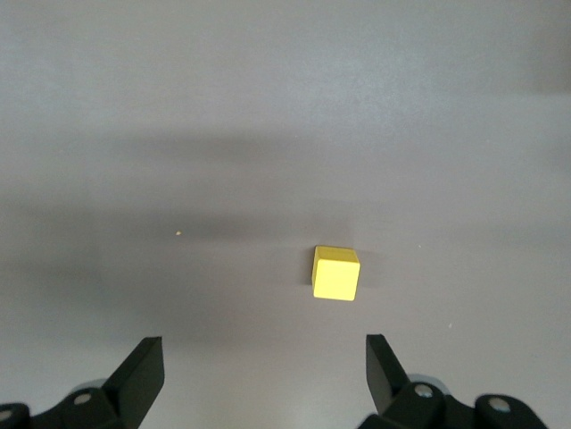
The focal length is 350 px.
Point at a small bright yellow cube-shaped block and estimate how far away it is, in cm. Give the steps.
Position in the image: (335, 264)
Edges: (332, 299), (338, 247)
Apparent span = sqrt((338 - 332)^2 + (299 - 247)^2) = 52 px
Real span ≈ 6.4 cm
Depth = focal length * real span / apparent span = 350 * 6.4 / 52 = 43.1 cm
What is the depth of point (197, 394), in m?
0.523
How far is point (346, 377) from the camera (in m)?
0.506
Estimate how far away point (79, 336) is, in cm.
49.9
